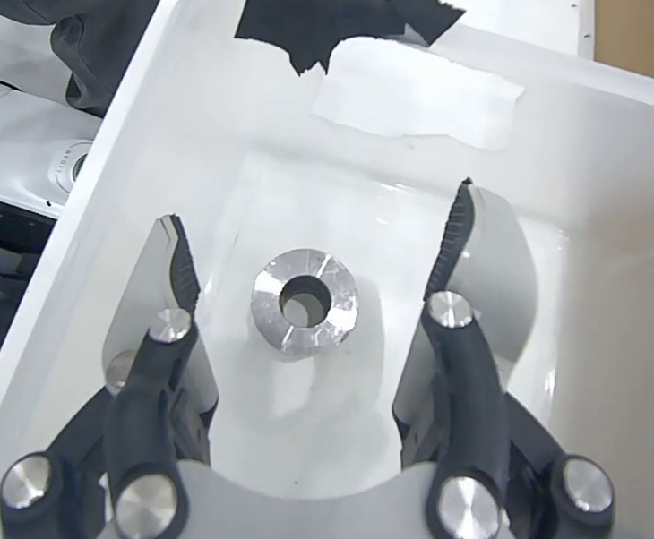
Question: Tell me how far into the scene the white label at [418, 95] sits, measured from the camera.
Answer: The camera is 15.1 centimeters from the white label at [418, 95].

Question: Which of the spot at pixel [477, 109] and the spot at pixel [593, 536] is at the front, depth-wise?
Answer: The spot at pixel [593, 536] is nearer.

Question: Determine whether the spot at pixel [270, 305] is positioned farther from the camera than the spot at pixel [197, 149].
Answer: No.

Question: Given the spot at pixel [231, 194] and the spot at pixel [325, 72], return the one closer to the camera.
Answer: Pretty sure it's the spot at pixel [325, 72].

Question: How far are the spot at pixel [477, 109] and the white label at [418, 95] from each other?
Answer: It's about 2.2 centimeters.

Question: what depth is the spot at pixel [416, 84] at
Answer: The camera is 14.5 centimeters from the spot at pixel [416, 84].

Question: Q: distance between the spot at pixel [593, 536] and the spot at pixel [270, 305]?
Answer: roughly 11.0 centimeters

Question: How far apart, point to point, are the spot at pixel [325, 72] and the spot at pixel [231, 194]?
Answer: They're about 8.7 centimeters apart.

